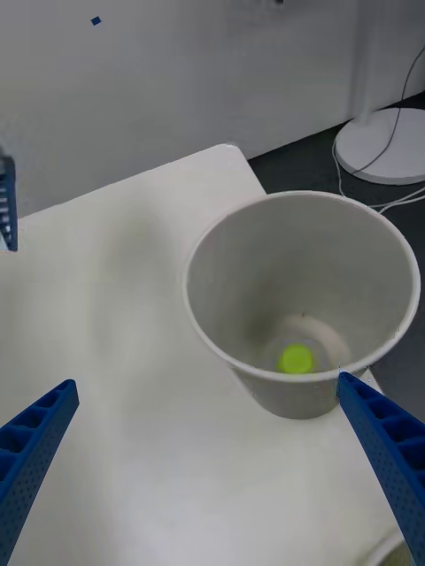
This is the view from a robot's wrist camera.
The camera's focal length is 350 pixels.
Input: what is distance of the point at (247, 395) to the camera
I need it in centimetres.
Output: 49.1 centimetres.
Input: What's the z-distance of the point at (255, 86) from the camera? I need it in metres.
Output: 1.616 metres.
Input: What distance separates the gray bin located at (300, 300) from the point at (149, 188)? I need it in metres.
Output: 0.470 metres.
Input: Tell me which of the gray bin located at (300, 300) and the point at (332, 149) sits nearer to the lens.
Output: The gray bin located at (300, 300).
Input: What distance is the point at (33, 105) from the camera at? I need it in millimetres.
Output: 1385 millimetres.
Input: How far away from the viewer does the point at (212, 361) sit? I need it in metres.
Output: 0.533 metres.
